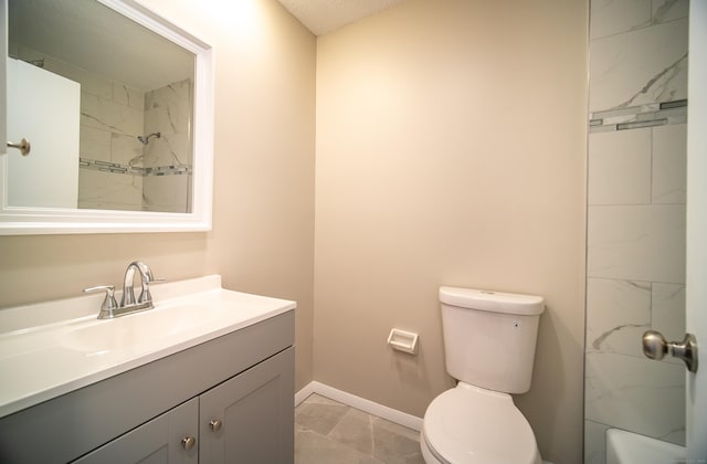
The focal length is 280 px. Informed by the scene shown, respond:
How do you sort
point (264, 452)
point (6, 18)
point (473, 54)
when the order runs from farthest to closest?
point (473, 54) → point (264, 452) → point (6, 18)

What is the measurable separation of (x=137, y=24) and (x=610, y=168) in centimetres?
195

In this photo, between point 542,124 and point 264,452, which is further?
point 542,124

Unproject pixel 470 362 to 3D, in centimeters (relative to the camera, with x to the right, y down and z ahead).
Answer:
(53, 60, 127)

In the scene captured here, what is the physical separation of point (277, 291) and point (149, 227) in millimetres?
756

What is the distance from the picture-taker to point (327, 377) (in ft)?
6.14

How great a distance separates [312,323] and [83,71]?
1.66 m

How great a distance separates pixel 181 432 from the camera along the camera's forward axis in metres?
0.72

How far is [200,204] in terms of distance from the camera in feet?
4.00

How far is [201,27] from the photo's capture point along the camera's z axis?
121cm

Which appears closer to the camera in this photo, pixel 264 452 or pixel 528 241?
pixel 264 452

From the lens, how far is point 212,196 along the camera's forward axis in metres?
1.25

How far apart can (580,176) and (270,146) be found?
4.99 ft

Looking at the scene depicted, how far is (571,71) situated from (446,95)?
53 centimetres

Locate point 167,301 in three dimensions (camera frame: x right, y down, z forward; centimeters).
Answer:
(-74, 27, 109)

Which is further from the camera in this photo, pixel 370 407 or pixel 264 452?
pixel 370 407

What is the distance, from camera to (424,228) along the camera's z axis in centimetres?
156

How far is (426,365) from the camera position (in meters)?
1.55

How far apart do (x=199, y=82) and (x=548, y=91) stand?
1575 mm

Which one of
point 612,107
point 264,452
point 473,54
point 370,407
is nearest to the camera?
point 264,452

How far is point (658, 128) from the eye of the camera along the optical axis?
3.50 feet

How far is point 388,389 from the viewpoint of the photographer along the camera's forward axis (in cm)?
167

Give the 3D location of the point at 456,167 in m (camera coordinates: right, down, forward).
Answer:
(0.55, -0.34, 1.47)
